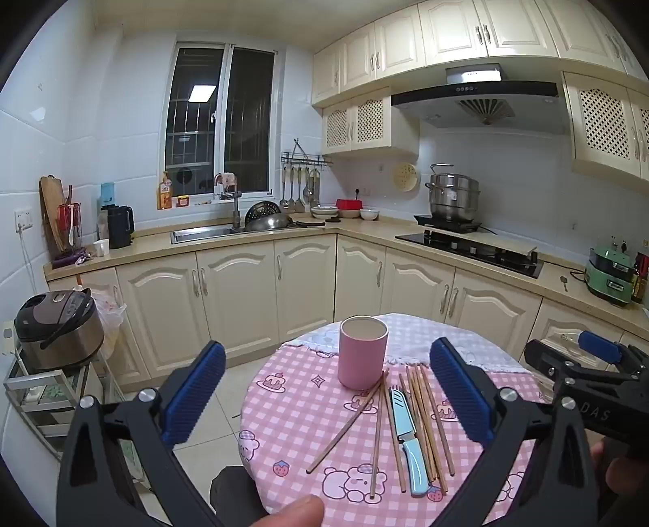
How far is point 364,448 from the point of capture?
282 millimetres

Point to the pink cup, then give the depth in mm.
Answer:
[362,352], 372 mm

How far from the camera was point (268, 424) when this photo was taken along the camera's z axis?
0.32m

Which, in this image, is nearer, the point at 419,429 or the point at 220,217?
the point at 419,429

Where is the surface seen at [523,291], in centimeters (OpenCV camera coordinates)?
(72.8, 7.3, 71.3)

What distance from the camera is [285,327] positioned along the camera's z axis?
1529 mm

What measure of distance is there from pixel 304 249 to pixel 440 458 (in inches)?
51.19

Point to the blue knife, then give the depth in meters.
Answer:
(407,439), 0.282 meters

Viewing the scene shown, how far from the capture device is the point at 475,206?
1.12m

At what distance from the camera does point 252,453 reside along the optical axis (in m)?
0.26

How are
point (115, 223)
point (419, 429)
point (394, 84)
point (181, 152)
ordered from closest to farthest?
point (419, 429)
point (115, 223)
point (394, 84)
point (181, 152)

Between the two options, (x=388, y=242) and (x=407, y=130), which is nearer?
(x=388, y=242)

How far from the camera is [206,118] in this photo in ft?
4.62

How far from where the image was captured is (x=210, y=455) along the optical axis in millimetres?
786

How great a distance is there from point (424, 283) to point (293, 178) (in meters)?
1.32

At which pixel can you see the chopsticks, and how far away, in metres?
(422,422), 0.318 metres

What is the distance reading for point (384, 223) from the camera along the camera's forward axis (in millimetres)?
1796

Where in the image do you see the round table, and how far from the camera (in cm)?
[283, 409], 34.8 cm

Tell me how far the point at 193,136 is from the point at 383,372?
183.4cm

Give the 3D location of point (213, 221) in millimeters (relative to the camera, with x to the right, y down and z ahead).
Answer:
(-795, -350, 1601)

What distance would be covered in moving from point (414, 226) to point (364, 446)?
159.1 cm
